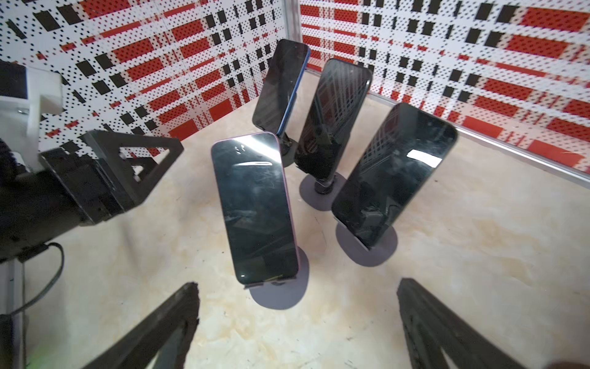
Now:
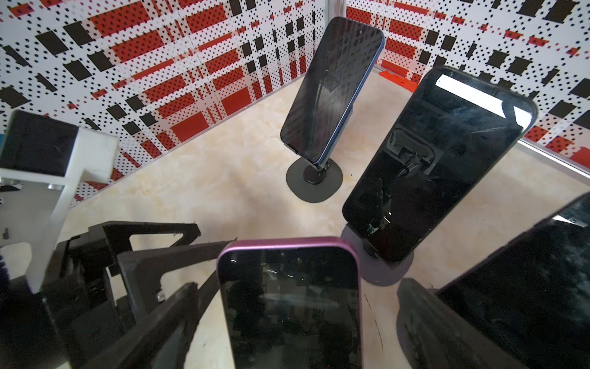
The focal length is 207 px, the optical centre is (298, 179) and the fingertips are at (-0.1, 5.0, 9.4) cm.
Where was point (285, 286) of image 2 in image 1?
[246, 158]
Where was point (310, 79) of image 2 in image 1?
[270, 80]
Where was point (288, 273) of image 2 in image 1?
[244, 151]
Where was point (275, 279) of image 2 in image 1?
[240, 153]
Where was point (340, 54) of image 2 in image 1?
[286, 62]
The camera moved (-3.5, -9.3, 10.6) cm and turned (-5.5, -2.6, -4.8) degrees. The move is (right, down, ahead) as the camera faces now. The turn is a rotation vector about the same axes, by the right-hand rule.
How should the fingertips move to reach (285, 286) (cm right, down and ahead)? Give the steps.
Same point in image 1: (246, 158)
Lens distortion: small
With the camera's turn undone = (246, 158) rotated by (5.5, 2.6, 4.8) degrees = (258, 134)
Parallax in y = 134 - 286 = -152 px
Pixels from centre = 134 - 179 = -45 px
Depth = (focal length * move down - pixels from centre * move ahead) / parallax = (207 * (-9.3) - (-45) * 10.6) / (-152) = (-1925.1 - (-477)) / (-152) = -1448.1 / (-152) = 9.5 cm
Right of the camera ~ -0.6 cm
Down from the camera ~ 4.6 cm
Offset = (right, down, depth) - fingertips = (-0.6, 4.6, 9.5) - (-0.1, 5.0, 9.4) = (-0.5, -0.4, 0.1) cm
Is that point where the fingertips would close? yes
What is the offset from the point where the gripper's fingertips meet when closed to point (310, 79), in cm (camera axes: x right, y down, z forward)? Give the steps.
Same point in image 1: (270, 80)
Lens distortion: small, but non-square pixels can throw off triangulation
Depth by eye ~ 25.0 cm
Right of the camera ~ 1.4 cm
Down from the camera ~ -11.4 cm
Offset = (right, down, depth) - fingertips = (1.4, -11.4, 25.0) - (-0.1, 5.0, 9.4) = (1.5, -16.4, 15.6) cm
Is that point where the fingertips would close? no
